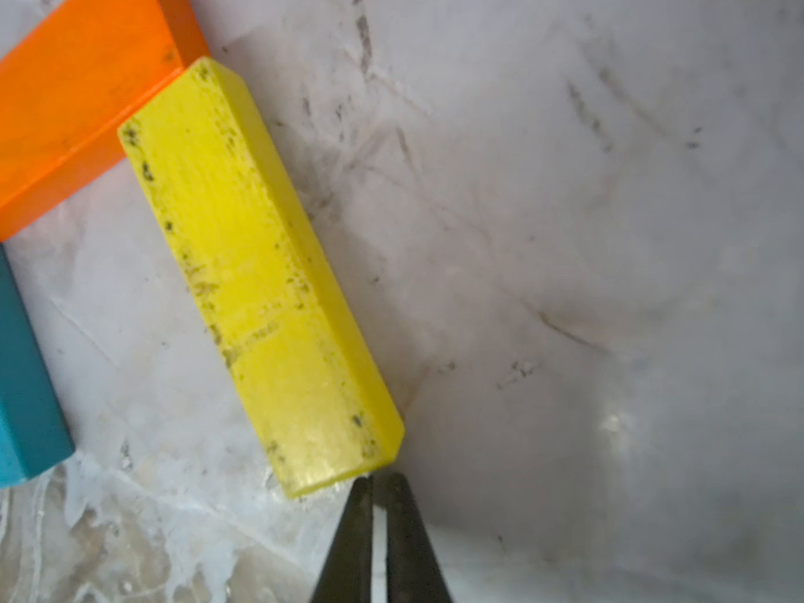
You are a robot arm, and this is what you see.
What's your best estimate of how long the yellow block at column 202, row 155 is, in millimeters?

I make the yellow block at column 202, row 155 about 87 mm.

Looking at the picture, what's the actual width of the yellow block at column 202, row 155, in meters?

Close to 0.030 m.

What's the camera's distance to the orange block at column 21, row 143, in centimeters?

About 9.6 cm.

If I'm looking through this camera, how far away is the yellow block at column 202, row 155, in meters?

Depth: 0.083 m.

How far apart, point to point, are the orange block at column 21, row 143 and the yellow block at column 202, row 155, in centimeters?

Approximately 5.3 cm.

